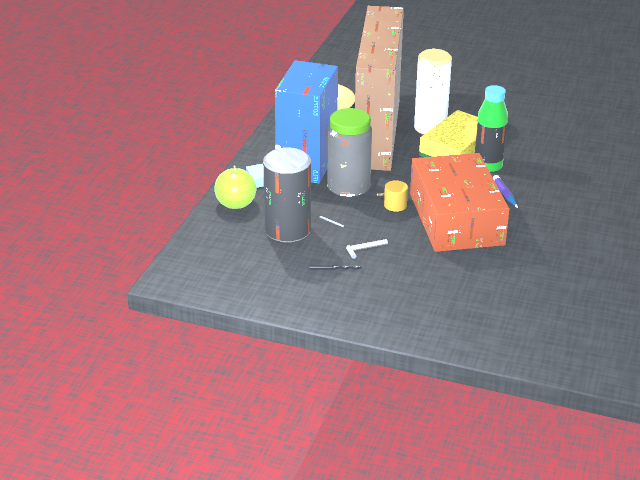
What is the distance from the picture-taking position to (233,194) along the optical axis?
1794 mm

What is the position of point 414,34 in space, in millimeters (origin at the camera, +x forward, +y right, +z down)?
(2324, 177, -385)

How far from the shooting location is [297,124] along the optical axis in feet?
6.037

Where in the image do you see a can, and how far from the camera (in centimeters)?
[287,194], 170.8 centimeters

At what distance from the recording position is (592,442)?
2.404m

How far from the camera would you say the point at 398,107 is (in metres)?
2.081

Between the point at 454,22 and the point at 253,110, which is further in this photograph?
the point at 253,110

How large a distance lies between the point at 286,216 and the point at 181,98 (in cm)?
188.9

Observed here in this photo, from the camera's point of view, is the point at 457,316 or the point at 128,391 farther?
the point at 128,391

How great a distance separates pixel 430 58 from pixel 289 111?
26.2cm

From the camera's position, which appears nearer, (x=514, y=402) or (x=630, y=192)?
(x=630, y=192)

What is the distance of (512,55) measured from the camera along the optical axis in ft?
7.394

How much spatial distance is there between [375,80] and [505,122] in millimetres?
213

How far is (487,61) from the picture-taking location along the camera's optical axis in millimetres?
2233

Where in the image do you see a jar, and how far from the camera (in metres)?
[349,152], 1.806 metres

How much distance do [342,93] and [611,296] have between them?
2.132 feet

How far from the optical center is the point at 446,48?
2.276 metres

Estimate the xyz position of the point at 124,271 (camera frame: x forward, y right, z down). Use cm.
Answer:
(285.7, -45.0, 7.3)

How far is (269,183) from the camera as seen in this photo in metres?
1.710
